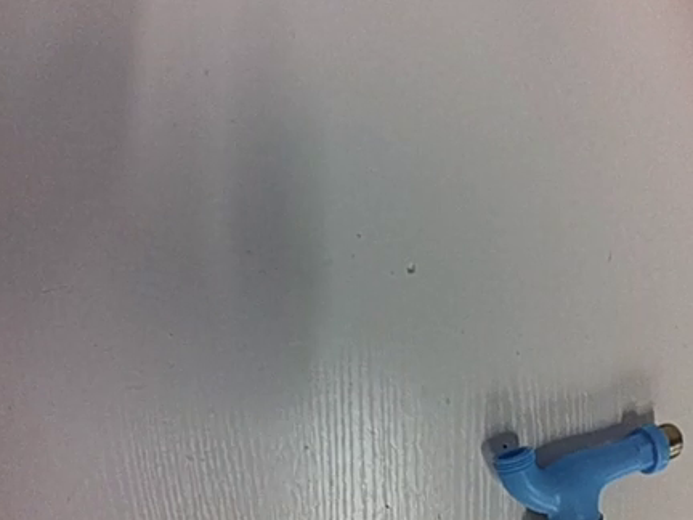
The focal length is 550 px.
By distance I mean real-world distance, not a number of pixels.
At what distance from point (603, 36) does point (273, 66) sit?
0.185 metres

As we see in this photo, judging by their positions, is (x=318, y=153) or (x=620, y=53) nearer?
(x=318, y=153)

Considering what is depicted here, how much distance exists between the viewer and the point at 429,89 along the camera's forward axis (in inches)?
9.65

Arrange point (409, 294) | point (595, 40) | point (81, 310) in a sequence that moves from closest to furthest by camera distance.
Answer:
point (81, 310) → point (409, 294) → point (595, 40)

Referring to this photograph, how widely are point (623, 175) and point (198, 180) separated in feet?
0.705

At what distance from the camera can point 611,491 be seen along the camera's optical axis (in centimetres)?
25.9

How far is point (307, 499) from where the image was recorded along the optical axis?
0.228m

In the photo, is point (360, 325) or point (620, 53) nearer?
point (360, 325)

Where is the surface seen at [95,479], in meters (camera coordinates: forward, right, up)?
(0.211, -0.112, -0.094)

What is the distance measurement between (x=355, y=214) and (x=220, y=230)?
58mm

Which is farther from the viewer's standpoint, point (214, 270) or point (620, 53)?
point (620, 53)

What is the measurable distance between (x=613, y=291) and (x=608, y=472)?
0.094 m

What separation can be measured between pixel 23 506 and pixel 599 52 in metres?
0.372

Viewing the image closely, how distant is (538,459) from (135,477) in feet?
0.632

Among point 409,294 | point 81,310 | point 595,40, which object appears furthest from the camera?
point 595,40

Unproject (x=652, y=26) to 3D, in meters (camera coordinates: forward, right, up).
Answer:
(0.276, 0.182, 0.146)

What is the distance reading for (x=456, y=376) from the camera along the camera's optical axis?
0.243 metres

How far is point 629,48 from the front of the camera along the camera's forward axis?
0.271 metres

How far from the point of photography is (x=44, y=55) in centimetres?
21.1

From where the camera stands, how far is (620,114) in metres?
0.267

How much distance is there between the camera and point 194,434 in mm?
220

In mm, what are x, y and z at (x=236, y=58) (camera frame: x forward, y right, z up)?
(228, -50, 89)

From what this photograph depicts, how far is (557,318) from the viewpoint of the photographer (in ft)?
0.835
